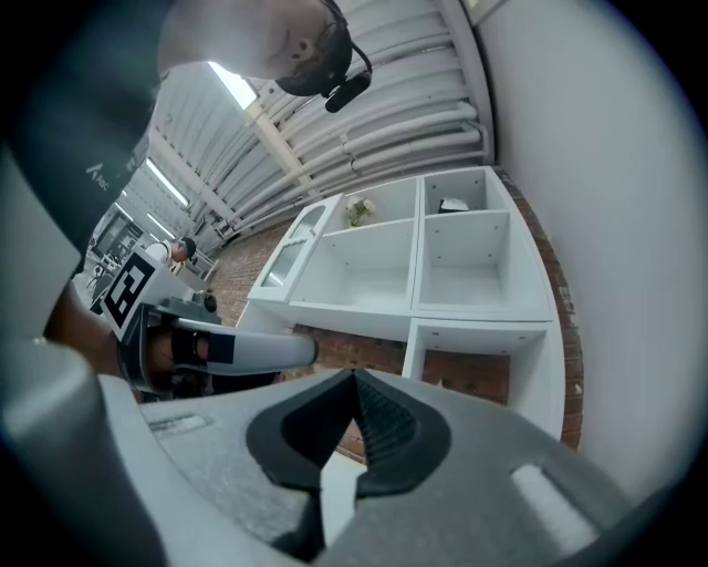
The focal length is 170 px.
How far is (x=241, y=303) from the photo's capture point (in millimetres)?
1446

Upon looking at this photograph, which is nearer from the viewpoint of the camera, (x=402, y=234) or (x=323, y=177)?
(x=402, y=234)

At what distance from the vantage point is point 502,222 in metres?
0.395

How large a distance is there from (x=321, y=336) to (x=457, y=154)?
160.1 cm

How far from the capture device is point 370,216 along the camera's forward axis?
2.795 ft

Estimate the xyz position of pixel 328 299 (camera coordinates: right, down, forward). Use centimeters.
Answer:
(-11.8, 7.4, 75.1)

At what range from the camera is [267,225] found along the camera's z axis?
8.030ft

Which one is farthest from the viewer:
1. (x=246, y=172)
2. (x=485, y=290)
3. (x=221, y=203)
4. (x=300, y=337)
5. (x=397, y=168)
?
(x=221, y=203)

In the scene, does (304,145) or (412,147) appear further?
(304,145)

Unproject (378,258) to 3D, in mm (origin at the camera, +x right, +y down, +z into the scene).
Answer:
(113, -112, 741)

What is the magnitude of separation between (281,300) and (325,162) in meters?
1.392

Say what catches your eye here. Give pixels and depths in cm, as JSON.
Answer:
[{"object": "small plant", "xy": [360, 208], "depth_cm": 79.8}]

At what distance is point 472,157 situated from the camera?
37.98 inches

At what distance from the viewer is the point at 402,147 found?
3.469ft

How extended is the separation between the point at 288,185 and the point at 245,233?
191.3cm

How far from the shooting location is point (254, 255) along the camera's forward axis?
199.2cm

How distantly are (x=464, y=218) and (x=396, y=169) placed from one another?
112.9cm

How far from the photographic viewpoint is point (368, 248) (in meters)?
0.704
